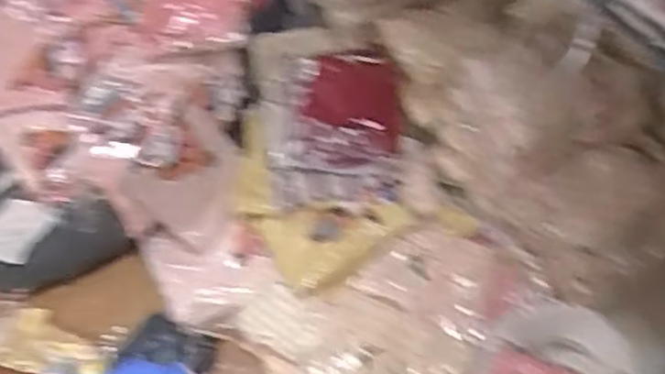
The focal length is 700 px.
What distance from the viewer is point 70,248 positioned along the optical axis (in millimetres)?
1478

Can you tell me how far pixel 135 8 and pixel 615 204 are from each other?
46.10 inches

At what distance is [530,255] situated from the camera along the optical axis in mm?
1412

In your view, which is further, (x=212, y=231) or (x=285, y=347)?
(x=212, y=231)

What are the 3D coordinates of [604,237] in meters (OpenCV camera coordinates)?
(0.506, 0.095, 1.307)

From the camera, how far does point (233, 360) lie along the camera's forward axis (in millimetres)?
1424

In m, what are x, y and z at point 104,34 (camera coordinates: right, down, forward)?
(-0.545, -0.365, 1.678)

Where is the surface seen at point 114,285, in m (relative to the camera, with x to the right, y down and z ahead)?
(-0.479, 0.216, 1.536)

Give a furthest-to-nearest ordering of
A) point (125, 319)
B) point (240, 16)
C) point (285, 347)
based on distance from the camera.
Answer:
point (240, 16), point (125, 319), point (285, 347)

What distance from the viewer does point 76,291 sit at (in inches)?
60.35

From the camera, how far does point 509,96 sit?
1.32 metres

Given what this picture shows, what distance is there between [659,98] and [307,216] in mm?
759

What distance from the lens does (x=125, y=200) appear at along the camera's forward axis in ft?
4.84

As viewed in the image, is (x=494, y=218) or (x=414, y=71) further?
(x=414, y=71)

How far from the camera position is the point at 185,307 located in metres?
1.50

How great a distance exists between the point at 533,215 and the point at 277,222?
53.3 centimetres

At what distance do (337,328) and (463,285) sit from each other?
263 millimetres

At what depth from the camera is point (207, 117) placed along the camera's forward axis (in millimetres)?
1568

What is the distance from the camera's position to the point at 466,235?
4.796 feet

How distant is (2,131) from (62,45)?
24.8cm

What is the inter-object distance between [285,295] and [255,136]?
39.7 cm

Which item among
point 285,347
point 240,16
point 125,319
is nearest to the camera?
point 285,347

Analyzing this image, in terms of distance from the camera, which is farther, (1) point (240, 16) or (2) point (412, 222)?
(1) point (240, 16)
